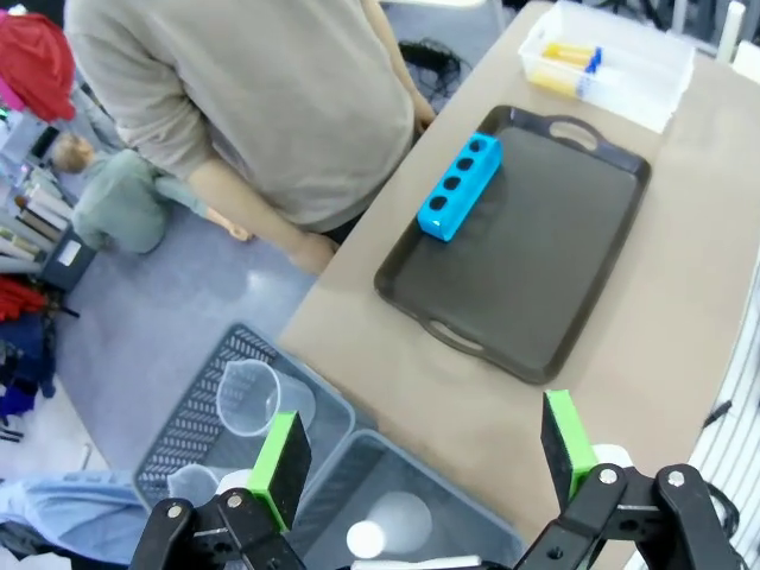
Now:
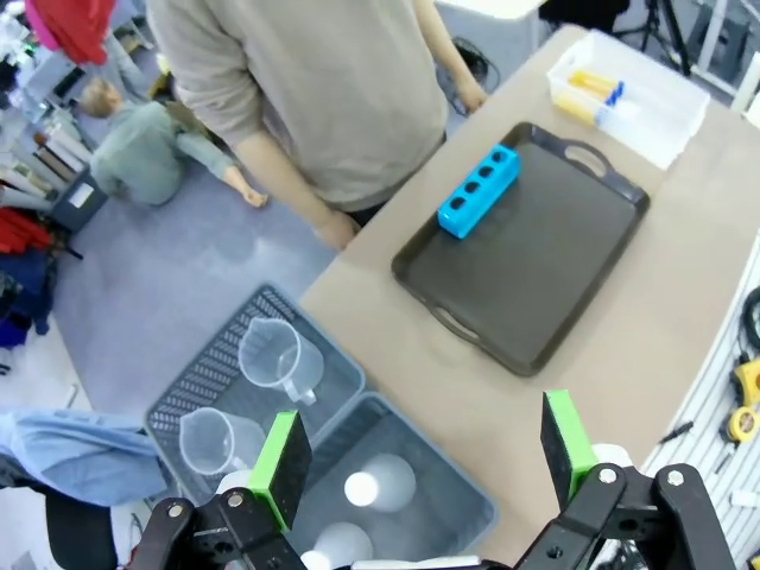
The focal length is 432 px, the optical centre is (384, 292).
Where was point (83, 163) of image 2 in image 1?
[66, 220]
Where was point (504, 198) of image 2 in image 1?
[489, 190]
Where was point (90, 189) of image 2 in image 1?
[78, 245]
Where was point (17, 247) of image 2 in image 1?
[11, 313]
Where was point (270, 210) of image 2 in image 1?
[256, 243]
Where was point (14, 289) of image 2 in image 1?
[16, 355]
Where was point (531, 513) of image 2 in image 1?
hidden
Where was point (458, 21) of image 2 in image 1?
[423, 20]
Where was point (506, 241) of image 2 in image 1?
[498, 237]
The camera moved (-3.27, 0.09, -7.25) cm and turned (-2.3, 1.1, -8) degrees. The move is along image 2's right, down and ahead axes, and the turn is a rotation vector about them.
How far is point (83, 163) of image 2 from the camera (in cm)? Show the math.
In image 1: (66, 220)
Lens distortion: too large to triangulate
Depth by eye ≈ 211.8 cm
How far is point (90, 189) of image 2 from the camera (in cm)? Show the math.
In image 1: (78, 245)
Lens distortion: too large to triangulate
Depth by eye ≈ 223.4 cm
